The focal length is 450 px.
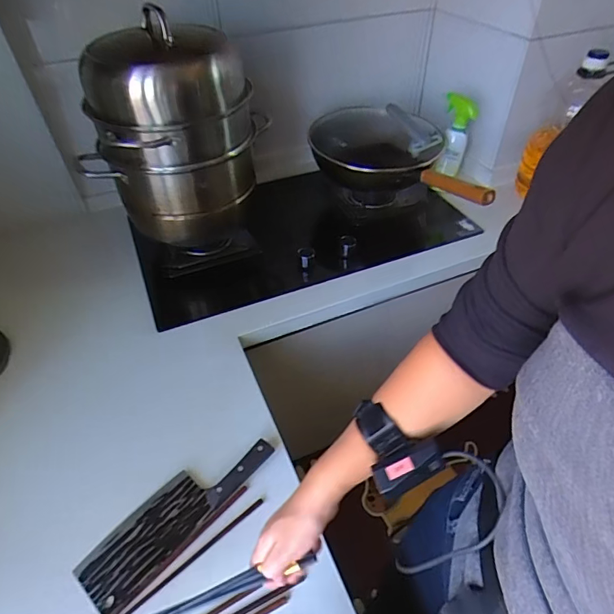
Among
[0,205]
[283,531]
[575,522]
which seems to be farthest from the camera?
[0,205]

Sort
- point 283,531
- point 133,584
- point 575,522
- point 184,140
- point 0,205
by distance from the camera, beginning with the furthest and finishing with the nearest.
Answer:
point 0,205 → point 184,140 → point 133,584 → point 283,531 → point 575,522

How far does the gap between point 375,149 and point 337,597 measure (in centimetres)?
90.8

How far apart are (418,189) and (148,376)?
0.794 m

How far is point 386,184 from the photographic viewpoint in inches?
39.44

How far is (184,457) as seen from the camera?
900 millimetres

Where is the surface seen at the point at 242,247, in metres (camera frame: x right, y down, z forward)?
(-0.152, -0.140, 1.052)

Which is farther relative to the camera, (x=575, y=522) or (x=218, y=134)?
(x=218, y=134)

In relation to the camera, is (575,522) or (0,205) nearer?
(575,522)

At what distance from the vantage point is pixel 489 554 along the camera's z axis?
38.4 cm

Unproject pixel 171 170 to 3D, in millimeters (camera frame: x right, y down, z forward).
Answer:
(-256, -257, 841)

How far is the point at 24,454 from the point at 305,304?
23.14 inches

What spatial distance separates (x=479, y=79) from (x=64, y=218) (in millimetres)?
1244

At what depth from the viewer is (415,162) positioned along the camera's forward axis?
1010 millimetres

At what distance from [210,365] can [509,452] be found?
1.911 ft

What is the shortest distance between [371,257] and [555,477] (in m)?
1.085

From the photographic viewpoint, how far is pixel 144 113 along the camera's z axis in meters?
0.811

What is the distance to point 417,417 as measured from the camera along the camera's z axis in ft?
1.493

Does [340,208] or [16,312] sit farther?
[16,312]

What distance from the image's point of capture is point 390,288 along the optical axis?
0.969 metres

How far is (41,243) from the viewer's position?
1.239m

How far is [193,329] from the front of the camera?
0.869m

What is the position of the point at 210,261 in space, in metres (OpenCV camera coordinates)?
(-0.225, -0.107, 1.039)
